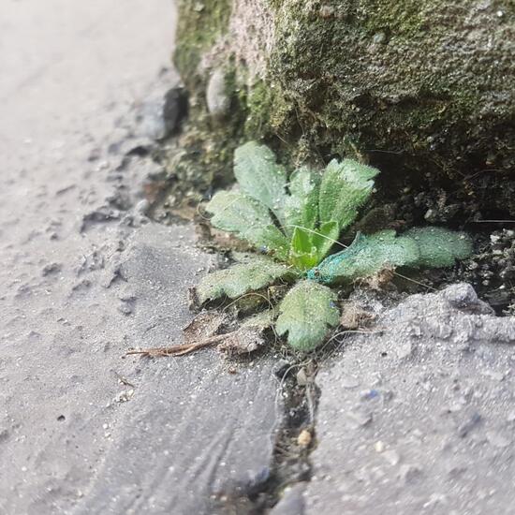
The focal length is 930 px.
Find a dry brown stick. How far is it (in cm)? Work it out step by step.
Pixel: (180, 347)
Edge pixels: (127, 354), (230, 333)
Size in the image = sqrt((230 - 127)^2 + (354 - 333)^2) = 105 px
True size: about 2.3 cm
Distance = focal length * true size / size in the image = 930 * 2.3 / 105 = 20.4 cm
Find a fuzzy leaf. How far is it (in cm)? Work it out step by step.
Pixel: (392, 254)
Edge pixels: (308, 272), (469, 239)
Size in the image = sqrt((469 - 308)^2 + (272 - 239)^2) = 164 px
True size: about 3.7 cm
Distance = focal length * true size / size in the image = 930 * 3.7 / 164 = 21.0 cm
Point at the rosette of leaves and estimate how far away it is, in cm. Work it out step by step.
Pixel: (308, 241)
Edge pixels: (211, 222), (467, 256)
Size in the image = sqrt((467 - 211)^2 + (256 - 222)^2) = 258 px
True size: about 6.0 cm
Distance = focal length * true size / size in the image = 930 * 6.0 / 258 = 21.6 cm
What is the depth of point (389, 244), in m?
0.211
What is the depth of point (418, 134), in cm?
20.8
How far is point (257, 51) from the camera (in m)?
0.245
